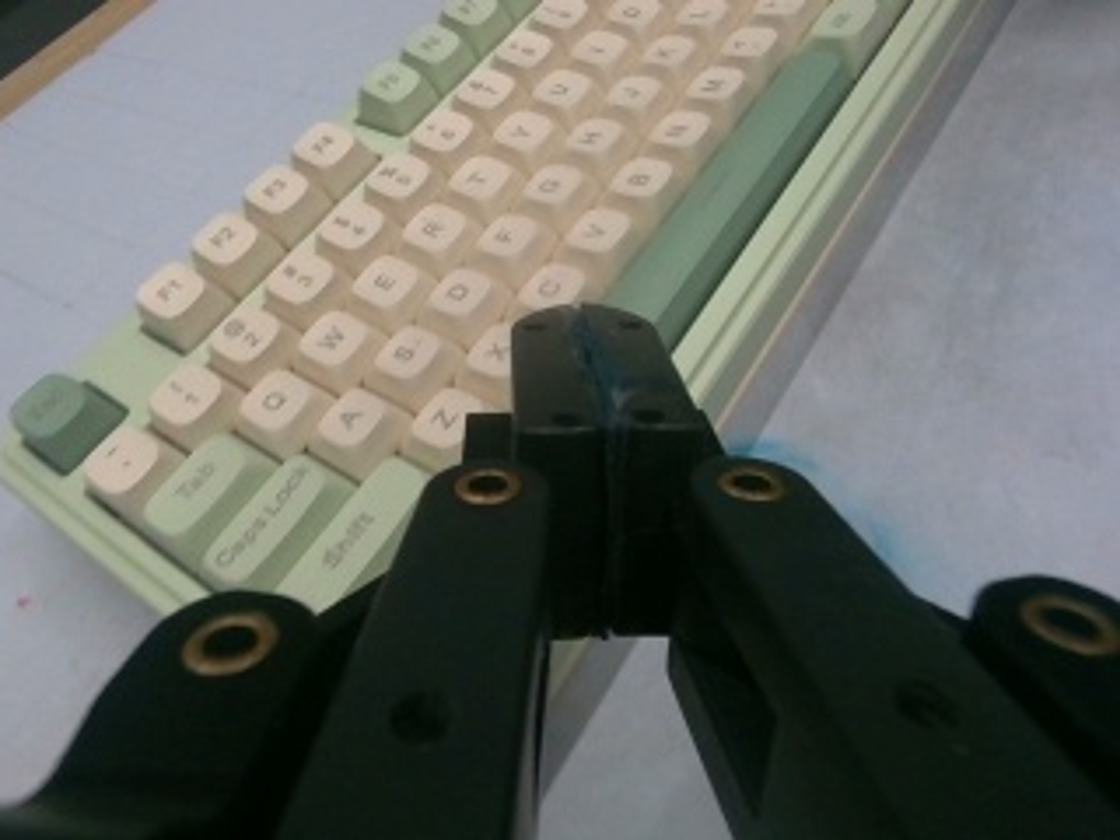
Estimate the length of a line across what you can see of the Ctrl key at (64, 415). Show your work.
Actual span ≈ 1.9 cm
Opposite edges: (30, 450), (92, 388)
Apparent span = sqrt((92 - 30)^2 + (450 - 388)^2) = 88 px
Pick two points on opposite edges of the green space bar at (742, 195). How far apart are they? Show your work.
Actual span ≈ 1.7 cm
Opposite edges: (704, 168), (764, 210)
Apparent span = sqrt((764 - 704)^2 + (210 - 168)^2) = 73 px
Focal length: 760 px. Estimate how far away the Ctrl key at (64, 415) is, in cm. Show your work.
Distance from the camera = focal length * actual span / apparent span = 760 * 1.9 / 88 = 16.4 cm
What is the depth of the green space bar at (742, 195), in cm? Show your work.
Distance from the camera = focal length * actual span / apparent span = 760 * 1.7 / 73 = 17.7 cm
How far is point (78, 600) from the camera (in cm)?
18.4
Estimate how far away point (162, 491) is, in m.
0.154
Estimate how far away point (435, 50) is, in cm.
21.7
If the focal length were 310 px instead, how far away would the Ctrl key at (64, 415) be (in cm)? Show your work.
Distance from the camera = focal length * actual span / apparent span = 310 * 1.9 / 88 = 6.7 cm
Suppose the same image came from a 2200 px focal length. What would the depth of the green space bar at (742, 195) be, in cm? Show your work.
Distance from the camera = focal length * actual span / apparent span = 2200 * 1.7 / 73 = 51.2 cm
